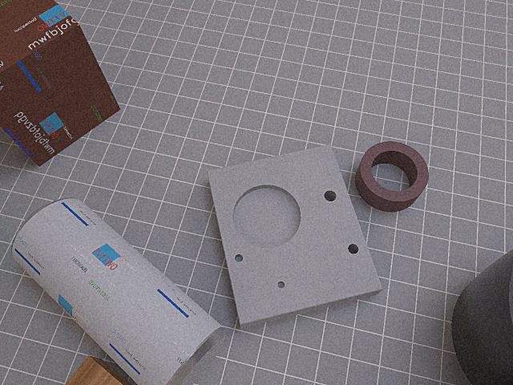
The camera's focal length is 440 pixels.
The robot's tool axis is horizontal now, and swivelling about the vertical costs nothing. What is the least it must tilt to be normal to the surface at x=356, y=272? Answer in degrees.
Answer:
Approximately 90°.
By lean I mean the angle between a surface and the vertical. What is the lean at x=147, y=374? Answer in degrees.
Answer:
Approximately 49°.
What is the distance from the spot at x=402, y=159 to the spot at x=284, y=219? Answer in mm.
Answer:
Approximately 99 mm.
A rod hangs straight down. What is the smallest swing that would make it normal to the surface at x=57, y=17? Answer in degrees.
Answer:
Approximately 0°.
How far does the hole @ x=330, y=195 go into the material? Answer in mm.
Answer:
Approximately 13 mm.
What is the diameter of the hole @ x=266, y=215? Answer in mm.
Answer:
Approximately 46 mm.
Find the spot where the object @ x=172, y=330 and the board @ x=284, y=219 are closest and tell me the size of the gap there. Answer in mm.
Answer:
Approximately 11 mm.
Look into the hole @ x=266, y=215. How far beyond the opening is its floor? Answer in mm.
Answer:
Approximately 6 mm.
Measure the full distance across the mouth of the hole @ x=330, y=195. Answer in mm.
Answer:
Approximately 8 mm.
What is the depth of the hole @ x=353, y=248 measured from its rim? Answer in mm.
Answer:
Approximately 12 mm.
